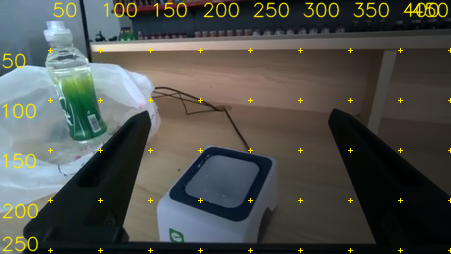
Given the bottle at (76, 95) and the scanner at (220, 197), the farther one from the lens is the bottle.
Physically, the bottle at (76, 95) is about 226 millimeters in length.
